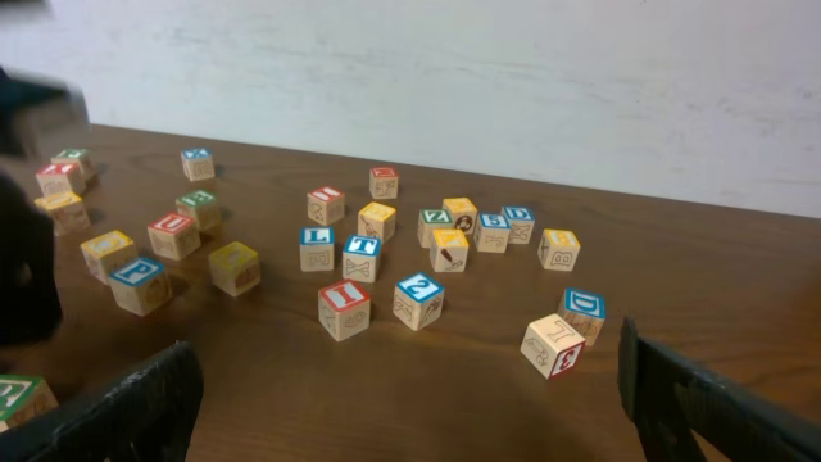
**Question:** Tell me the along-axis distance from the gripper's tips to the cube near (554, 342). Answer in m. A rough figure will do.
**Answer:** 0.17 meters

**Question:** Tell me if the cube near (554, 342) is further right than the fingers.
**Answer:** yes

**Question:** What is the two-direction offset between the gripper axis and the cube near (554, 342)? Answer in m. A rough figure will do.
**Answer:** 0.11 meters to the right and 0.13 meters down

